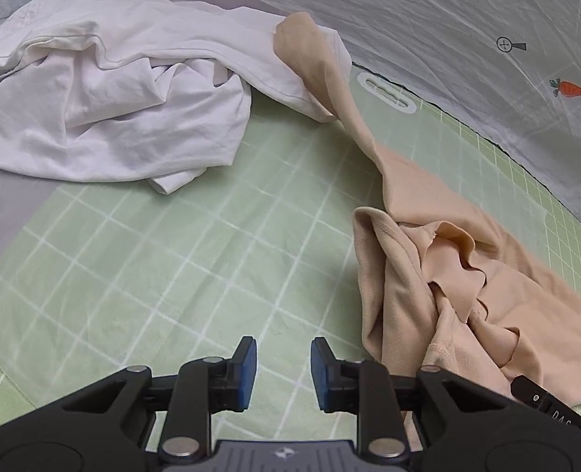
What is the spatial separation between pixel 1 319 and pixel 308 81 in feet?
1.220

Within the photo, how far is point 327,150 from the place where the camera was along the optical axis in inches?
14.62

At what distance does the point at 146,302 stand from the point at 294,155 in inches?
8.10

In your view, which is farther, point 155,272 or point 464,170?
point 464,170

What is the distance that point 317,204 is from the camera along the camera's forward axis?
32.7 centimetres

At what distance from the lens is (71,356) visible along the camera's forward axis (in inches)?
7.73

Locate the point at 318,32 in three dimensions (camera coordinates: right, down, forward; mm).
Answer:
(33, -239, 360)

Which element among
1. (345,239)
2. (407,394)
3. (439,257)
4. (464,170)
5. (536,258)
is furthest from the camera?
(464,170)

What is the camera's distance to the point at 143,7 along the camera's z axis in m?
0.327

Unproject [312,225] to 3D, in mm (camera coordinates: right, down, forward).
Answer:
(19, -10, 313)

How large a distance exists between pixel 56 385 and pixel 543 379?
18.59 inches

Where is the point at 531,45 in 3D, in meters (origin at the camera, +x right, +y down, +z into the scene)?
(0.392, -0.322, 0.407)

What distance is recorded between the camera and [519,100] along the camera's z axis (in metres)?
0.485

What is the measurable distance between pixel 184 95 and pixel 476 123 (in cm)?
49.8

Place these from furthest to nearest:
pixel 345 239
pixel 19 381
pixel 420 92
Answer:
pixel 420 92
pixel 345 239
pixel 19 381

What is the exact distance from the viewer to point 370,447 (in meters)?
0.058

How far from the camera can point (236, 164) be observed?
32.4cm

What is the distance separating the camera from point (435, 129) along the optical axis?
1.564ft

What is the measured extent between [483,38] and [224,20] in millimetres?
401

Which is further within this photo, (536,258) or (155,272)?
(536,258)

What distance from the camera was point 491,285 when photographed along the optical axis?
31.9 cm

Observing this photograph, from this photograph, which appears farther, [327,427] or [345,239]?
[345,239]

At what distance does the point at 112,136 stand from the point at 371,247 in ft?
0.806
